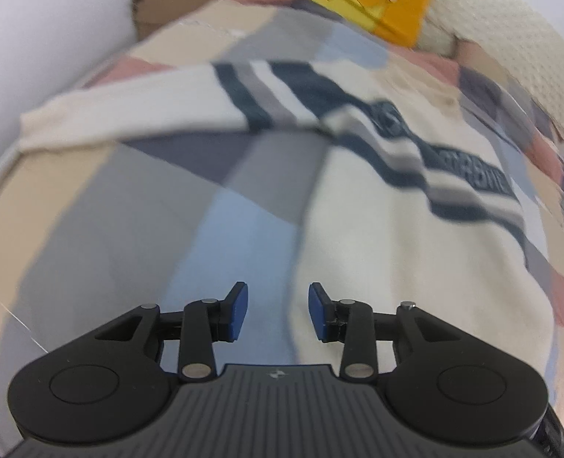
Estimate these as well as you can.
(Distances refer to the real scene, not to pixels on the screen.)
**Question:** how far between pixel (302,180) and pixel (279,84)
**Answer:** about 18.3 cm

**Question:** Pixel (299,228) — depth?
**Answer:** about 31.9 cm

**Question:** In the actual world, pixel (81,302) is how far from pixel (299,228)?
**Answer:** about 26.0 cm

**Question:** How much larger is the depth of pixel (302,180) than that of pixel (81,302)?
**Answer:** about 13.4 cm

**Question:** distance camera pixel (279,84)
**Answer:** about 40.6 cm

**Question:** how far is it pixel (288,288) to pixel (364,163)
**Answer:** about 19.3 cm

